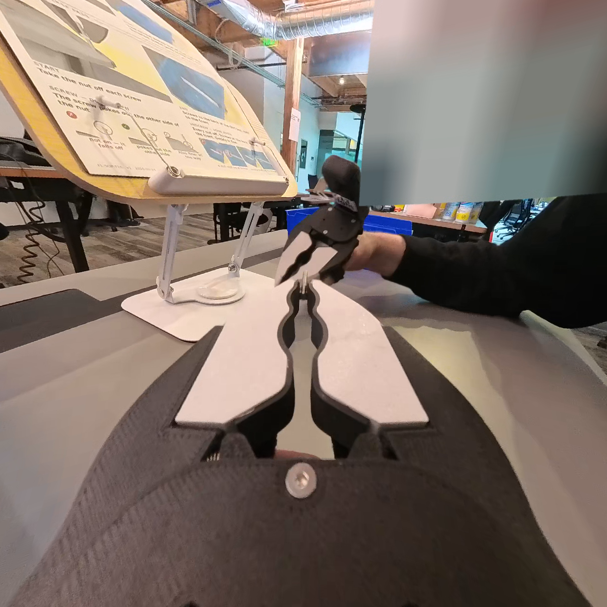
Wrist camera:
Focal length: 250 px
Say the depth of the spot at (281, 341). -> 88 millimeters
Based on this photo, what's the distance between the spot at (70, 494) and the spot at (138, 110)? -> 337 millimeters
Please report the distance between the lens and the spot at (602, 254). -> 315 millimeters
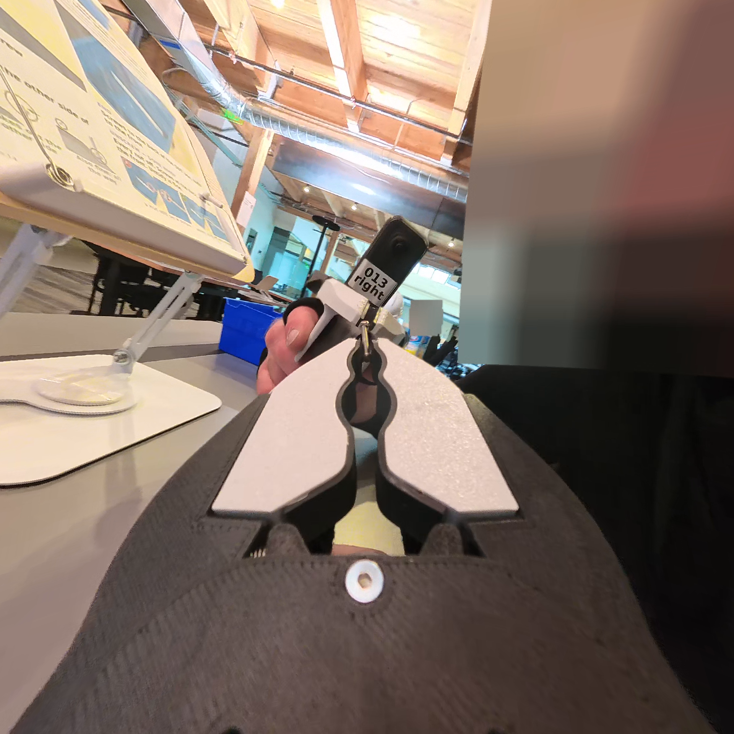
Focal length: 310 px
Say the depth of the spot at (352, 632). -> 44 millimeters
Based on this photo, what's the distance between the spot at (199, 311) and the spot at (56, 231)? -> 3360 millimeters
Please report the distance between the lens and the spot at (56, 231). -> 184 millimeters
